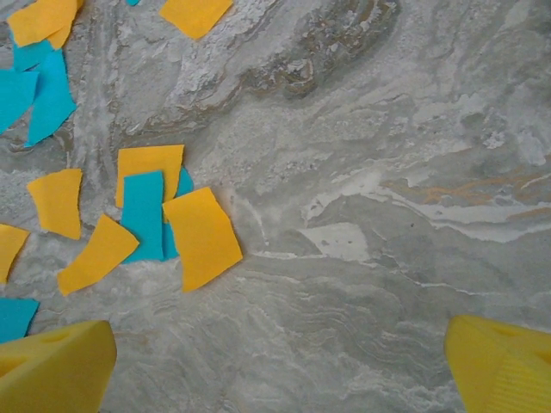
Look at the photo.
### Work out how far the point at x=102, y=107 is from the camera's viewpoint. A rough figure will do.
10 inches

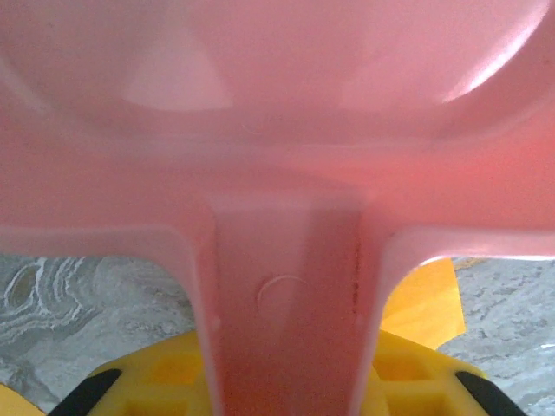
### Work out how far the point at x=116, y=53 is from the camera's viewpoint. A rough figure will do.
3 inches

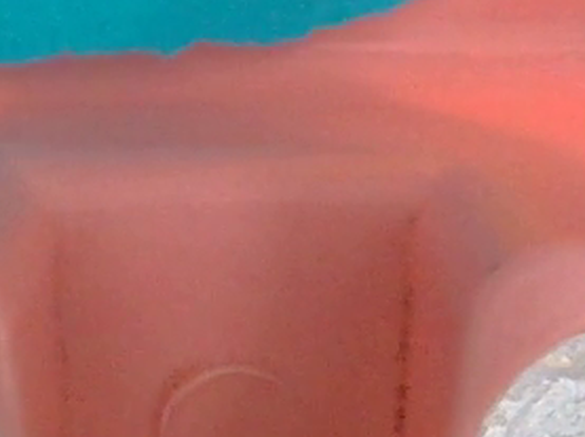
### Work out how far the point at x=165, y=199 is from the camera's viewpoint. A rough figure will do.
2 inches

